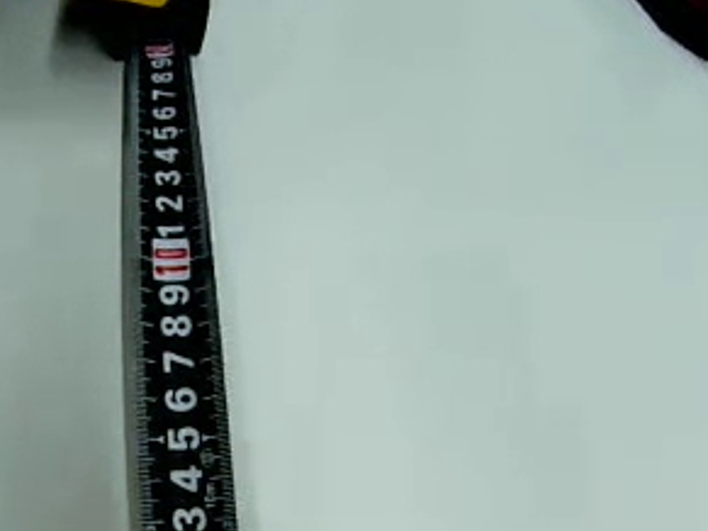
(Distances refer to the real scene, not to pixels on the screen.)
Question: How far would I have to move to get from pixel 499,434 to pixel 419,454 in a straight line?
Answer: 2.9 cm

Question: How far does the camera sit from pixel 597,293?
Answer: 18.7 cm

Question: How much distance separates the camera from pixel 451,186?
Answer: 18.7 cm

Question: Which one's nearer, pixel 526,412 or pixel 169,312?
Answer: pixel 169,312

Question: From this vantage point, how far off is pixel 419,454?
Answer: 14.0 cm

